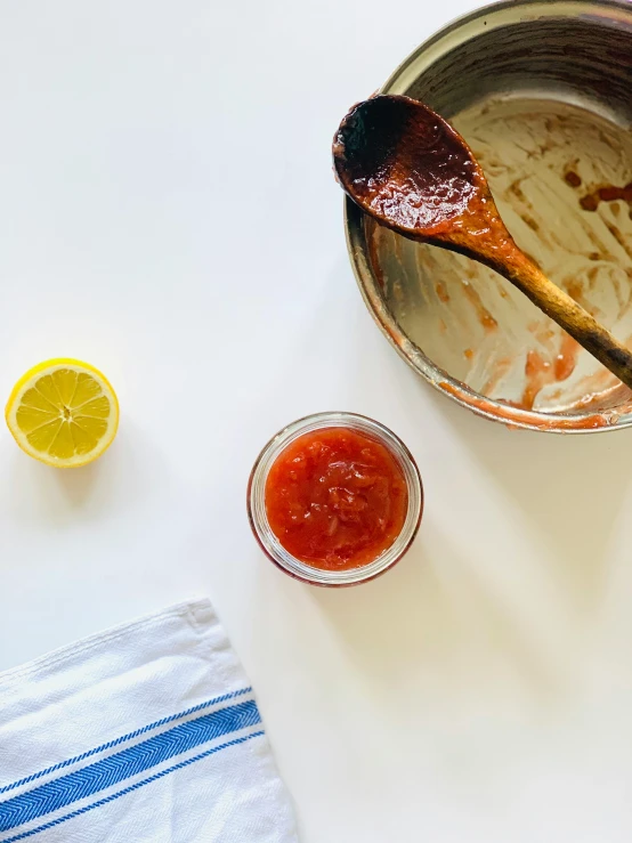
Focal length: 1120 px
estimated width of the glass jar at pixel column 261, row 512 (inches) = 3
the lemon half at pixel column 63, row 413 physical width (inches) = 2
the jar of red jam at pixel column 334, row 500 width, estimated (inches) = 3
